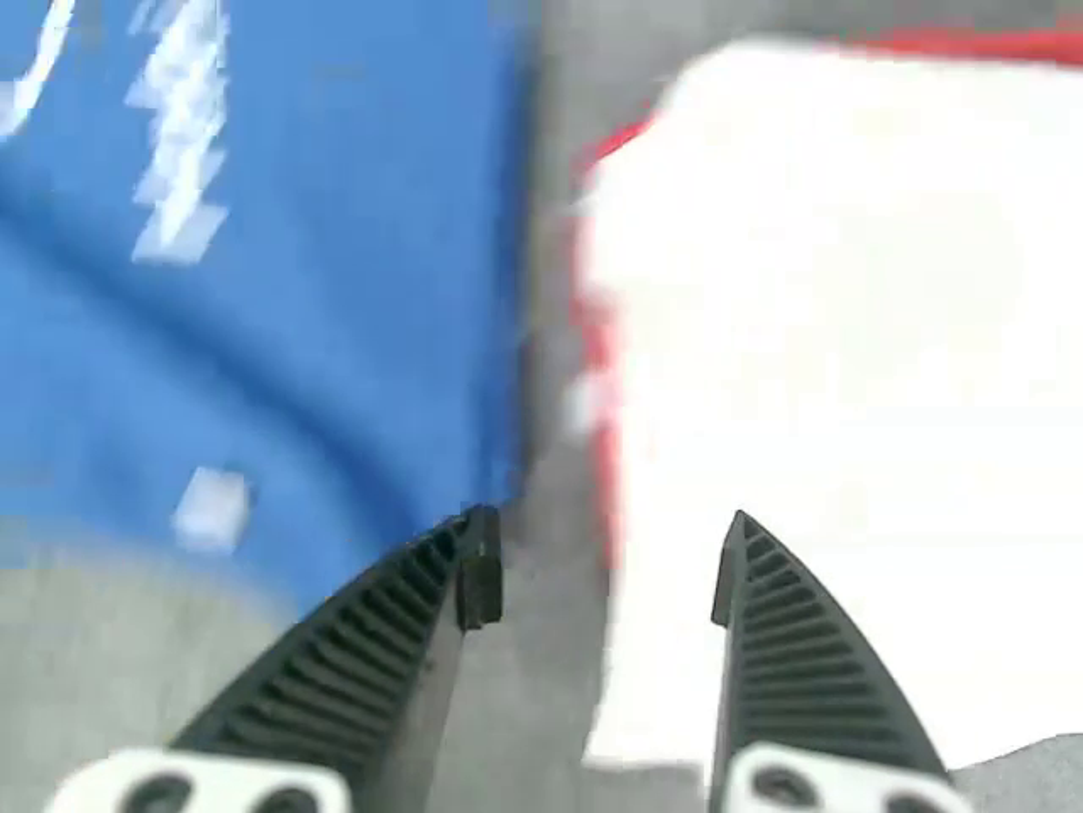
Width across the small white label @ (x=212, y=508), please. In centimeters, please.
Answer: 2.1 cm or so.
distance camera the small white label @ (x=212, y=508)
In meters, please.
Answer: Approximately 0.232 m.
